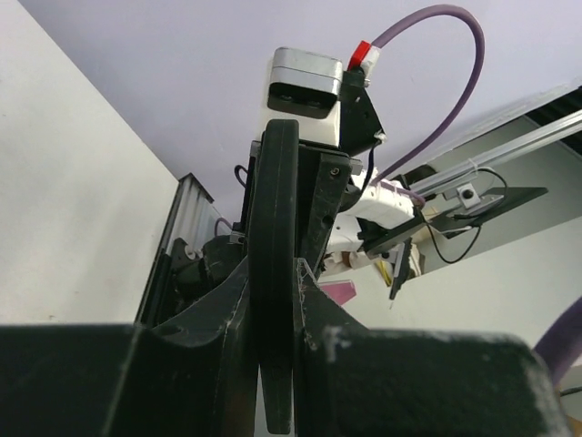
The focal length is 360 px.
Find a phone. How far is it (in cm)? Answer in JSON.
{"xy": [277, 209], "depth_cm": 9.7}
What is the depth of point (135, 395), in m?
0.04
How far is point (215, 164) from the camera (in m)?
0.82
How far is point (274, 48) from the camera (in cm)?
67.7
